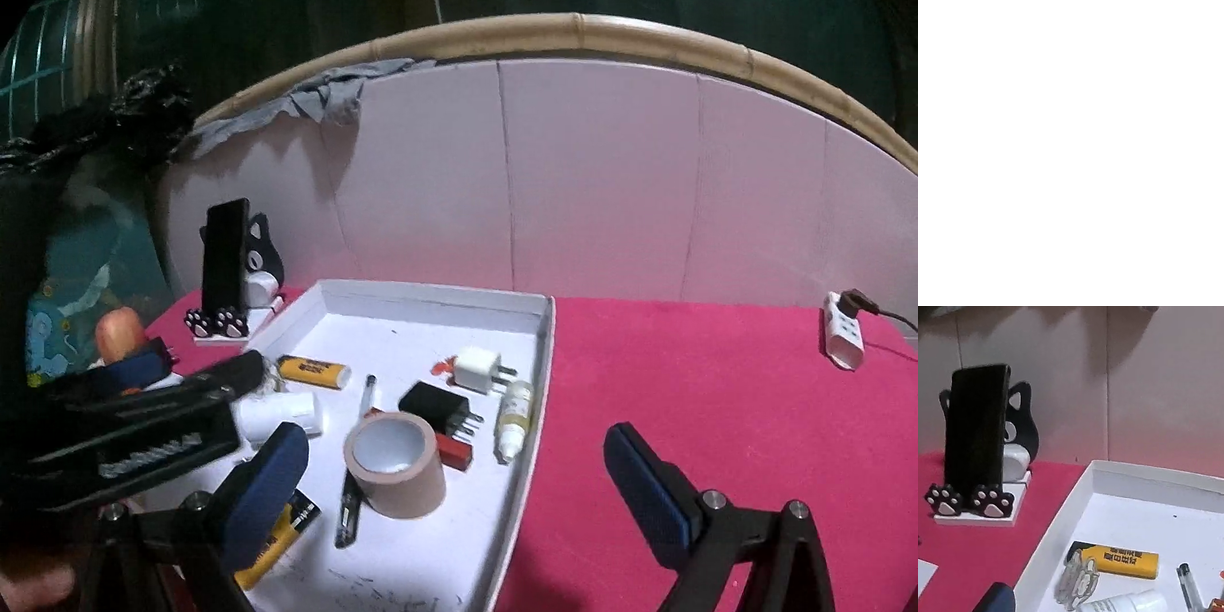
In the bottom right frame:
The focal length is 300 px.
Which one is more in the foreground, the phone seen at [977, 437] or the white tray seen at [1051, 533]? Answer: Comparing the phone seen at [977, 437] with the white tray seen at [1051, 533], the nearer to the camera is the white tray.
Tell me the distance from the viewpoint to point [973, 573]. Round it. Answer: Judging by eye, point [973, 573] is 10in from the camera.
Point [1170, 332] vs point [1186, 458]: is the first one nearer the camera? Answer yes or no. Answer: Yes
depth of point [924, 423]
Round it. Answer: The distance from the camera to point [924, 423] is 17in.
How far into the scene is point [1130, 497], counting from the camera? Round it. Answer: Point [1130, 497] has a depth from the camera of 13in.
Is point [1140, 461] less than 8in from the camera? Answer yes or no. Answer: No
